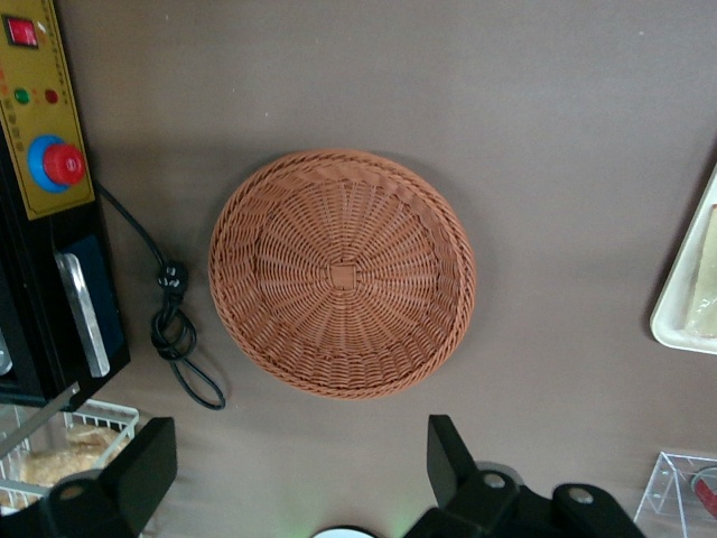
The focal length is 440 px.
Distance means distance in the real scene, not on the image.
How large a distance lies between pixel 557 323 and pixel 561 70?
27.6 cm

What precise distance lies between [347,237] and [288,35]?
215 millimetres

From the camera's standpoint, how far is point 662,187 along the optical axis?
444 millimetres

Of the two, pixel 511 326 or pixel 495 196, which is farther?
pixel 511 326

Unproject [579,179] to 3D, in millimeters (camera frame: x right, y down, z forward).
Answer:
(228, -99, 452)

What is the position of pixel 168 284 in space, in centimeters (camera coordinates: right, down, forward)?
(-23.5, 1.2, 52.9)

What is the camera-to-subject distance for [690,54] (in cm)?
40.0

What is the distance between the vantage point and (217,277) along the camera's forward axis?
0.487 metres

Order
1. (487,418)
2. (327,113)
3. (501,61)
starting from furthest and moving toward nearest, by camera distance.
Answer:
(487,418) → (327,113) → (501,61)

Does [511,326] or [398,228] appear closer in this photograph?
[398,228]

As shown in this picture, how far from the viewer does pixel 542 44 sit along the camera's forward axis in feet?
1.349

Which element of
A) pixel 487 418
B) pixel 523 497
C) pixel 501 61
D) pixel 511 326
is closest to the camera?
pixel 523 497

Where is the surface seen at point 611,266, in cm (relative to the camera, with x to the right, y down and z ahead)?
(27.8, -0.9, 48.1)

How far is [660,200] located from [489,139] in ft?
0.623

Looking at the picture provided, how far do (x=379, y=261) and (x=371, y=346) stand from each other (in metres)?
0.112

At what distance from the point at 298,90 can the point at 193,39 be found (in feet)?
0.396

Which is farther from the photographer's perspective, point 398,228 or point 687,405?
point 687,405

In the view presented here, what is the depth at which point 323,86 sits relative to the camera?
0.450 meters

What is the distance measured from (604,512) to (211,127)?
49.3 centimetres

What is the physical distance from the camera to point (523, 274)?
19.56 inches

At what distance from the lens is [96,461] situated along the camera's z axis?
0.635 m

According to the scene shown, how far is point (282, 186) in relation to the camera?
0.465 m

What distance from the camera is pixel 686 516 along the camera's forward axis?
59.1 cm
